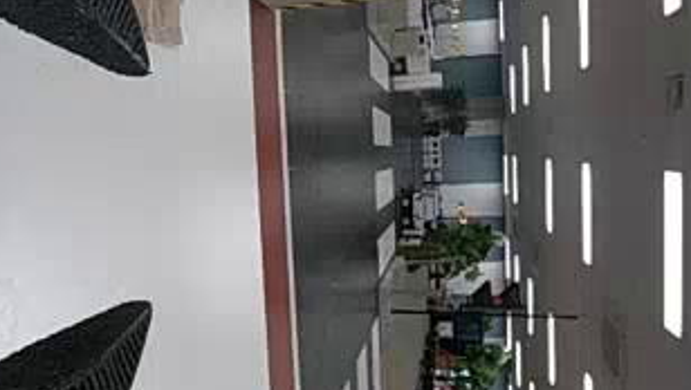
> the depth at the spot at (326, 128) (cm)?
Somewhere near 427.6 cm.
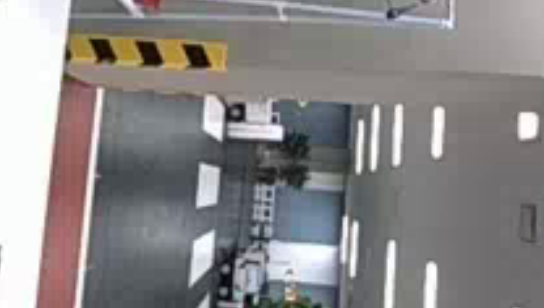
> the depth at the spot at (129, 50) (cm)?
Somewhere near 217.0 cm.
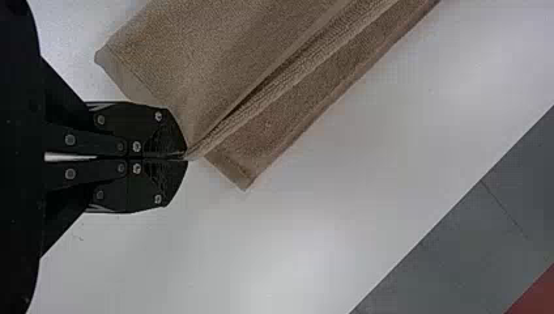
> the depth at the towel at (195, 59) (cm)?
Somewhere near 23.2 cm.
